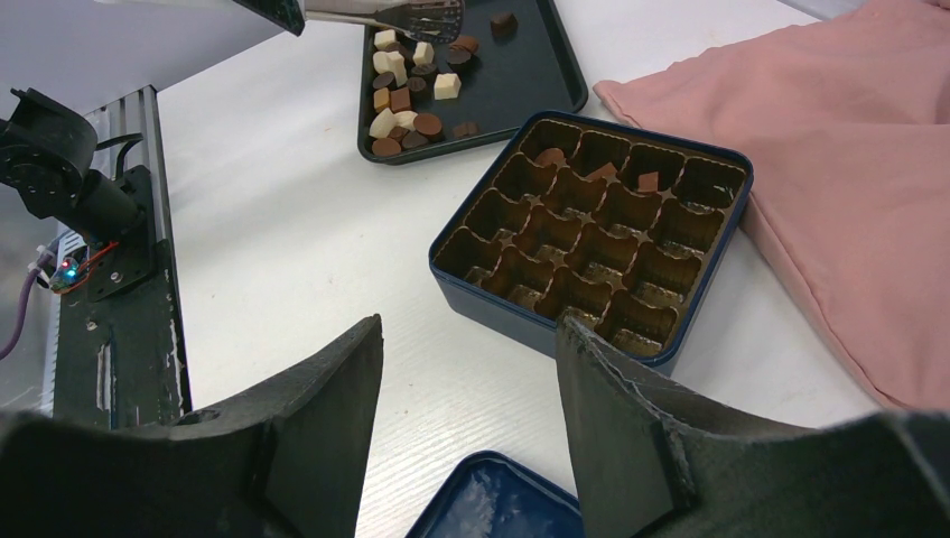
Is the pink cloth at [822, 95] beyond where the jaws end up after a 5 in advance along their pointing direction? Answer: Yes.
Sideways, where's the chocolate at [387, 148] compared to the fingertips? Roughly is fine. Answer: It comes to 3 in left.
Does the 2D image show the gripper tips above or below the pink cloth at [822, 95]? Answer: In the 2D image, the gripper tips are below the pink cloth at [822, 95].
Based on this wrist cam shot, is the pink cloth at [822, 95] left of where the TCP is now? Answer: No.
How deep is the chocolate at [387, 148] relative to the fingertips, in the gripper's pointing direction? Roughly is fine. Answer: 13 in more.
